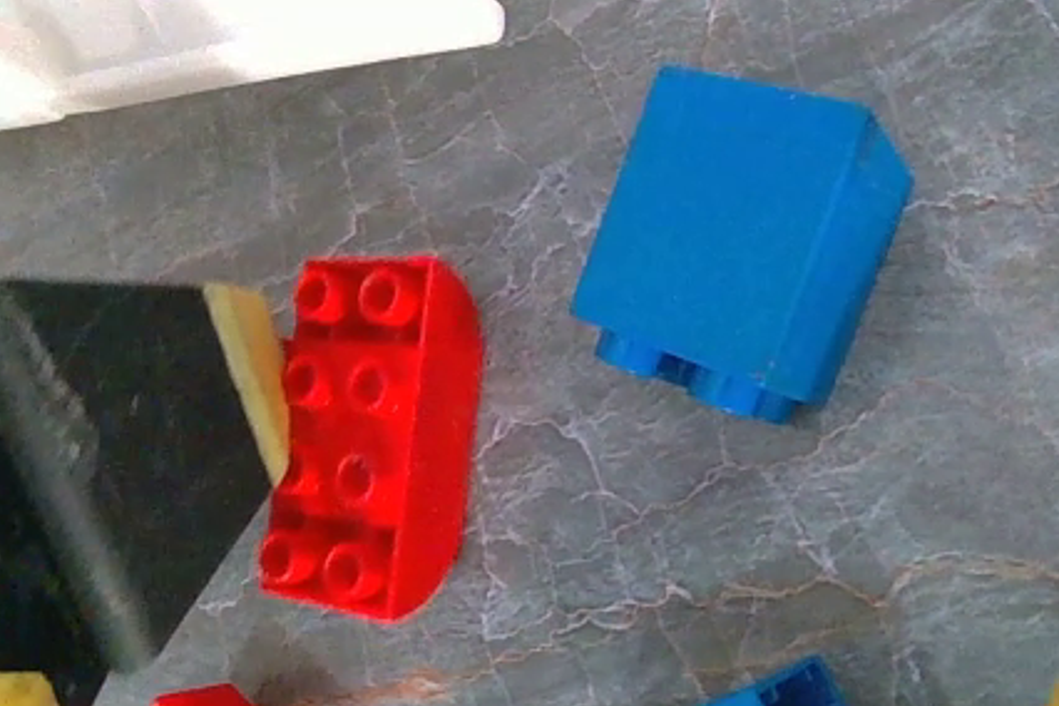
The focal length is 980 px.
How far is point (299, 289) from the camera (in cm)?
18.0
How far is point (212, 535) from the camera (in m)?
0.152
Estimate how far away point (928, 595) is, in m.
0.141
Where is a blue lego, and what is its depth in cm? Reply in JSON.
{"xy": [761, 197], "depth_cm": 12.8}
